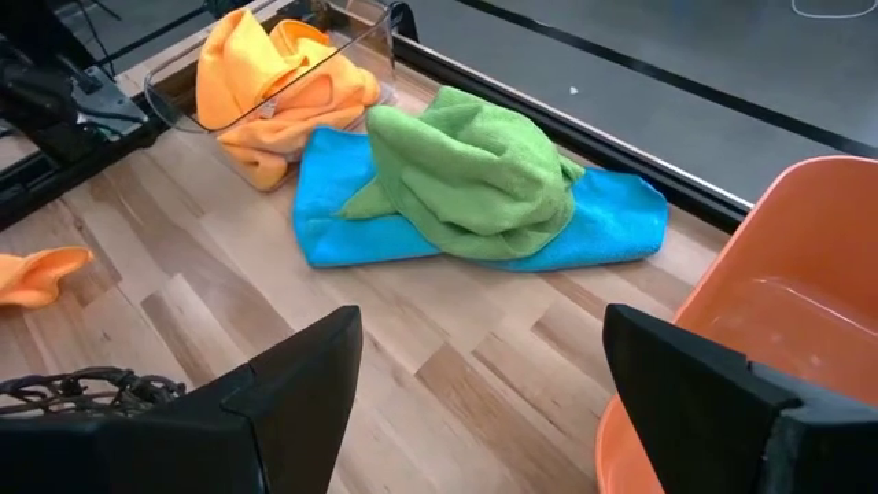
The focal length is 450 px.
which way should the gripper go, right or left, to give the orange bin at (782, 302) more room? left
Should the blue towel at (613, 232) be slid right or left to be centred horizontally, assuming the camera doesn't move? left
quick one: in the image, would the green towel at (476, 177) go down or up to get to the orange bin at (782, 302)? down
Where is the green towel at (476, 177) relative to the blue towel at (613, 232) in the image, left or right? left
